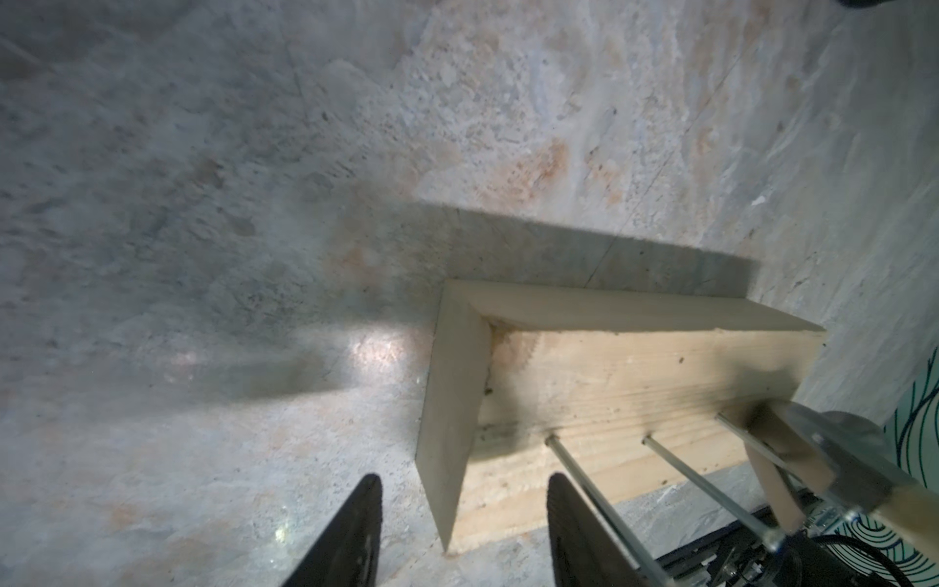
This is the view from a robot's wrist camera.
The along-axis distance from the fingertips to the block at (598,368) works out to 2.2 centimetres.
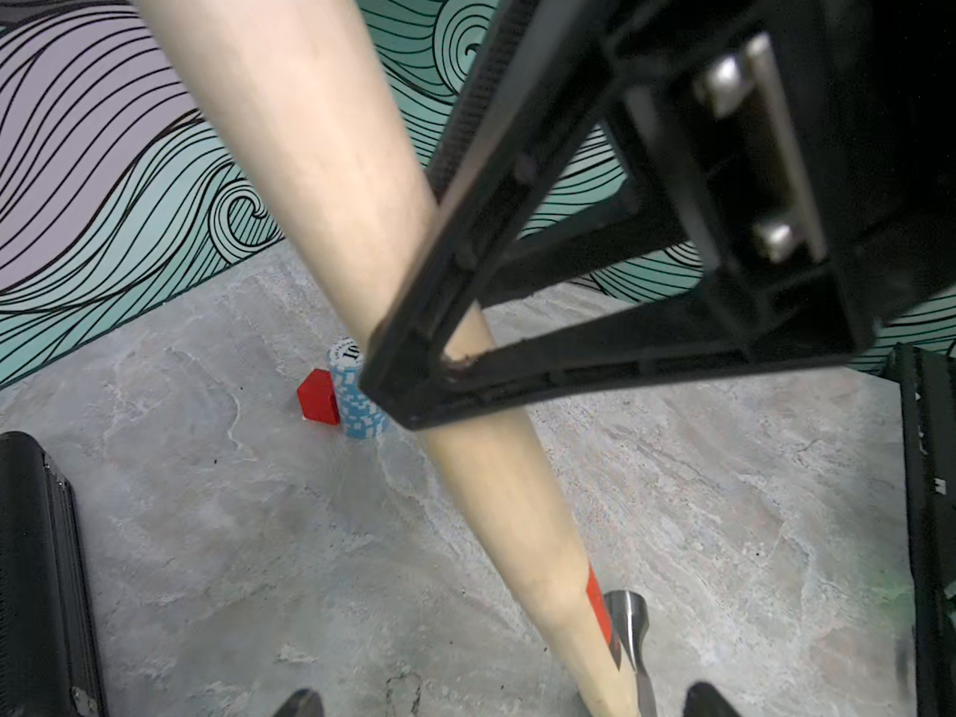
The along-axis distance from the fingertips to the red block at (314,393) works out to 31.5 centimetres.
